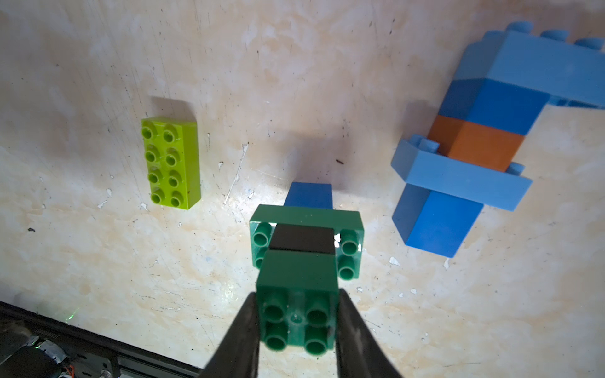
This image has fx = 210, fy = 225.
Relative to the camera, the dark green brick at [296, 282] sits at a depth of 3in.
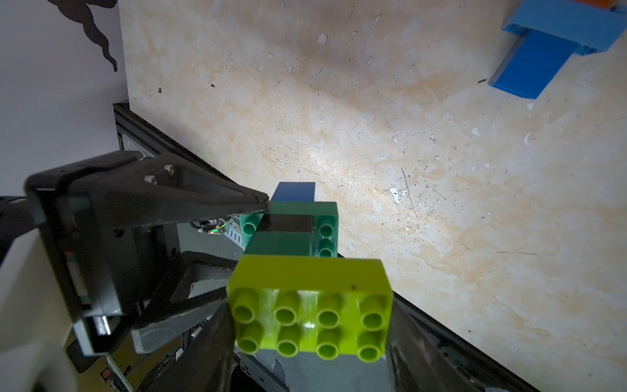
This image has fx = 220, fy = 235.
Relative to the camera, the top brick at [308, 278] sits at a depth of 3in.
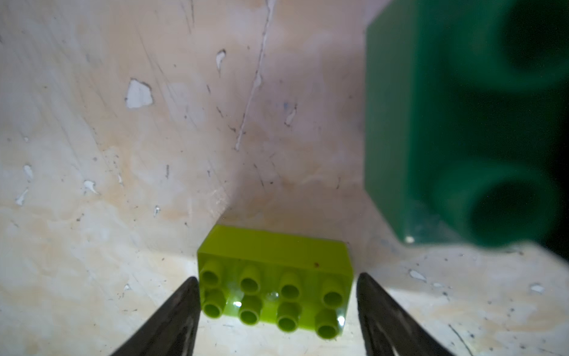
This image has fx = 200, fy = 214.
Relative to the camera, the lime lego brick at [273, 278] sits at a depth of 3in.
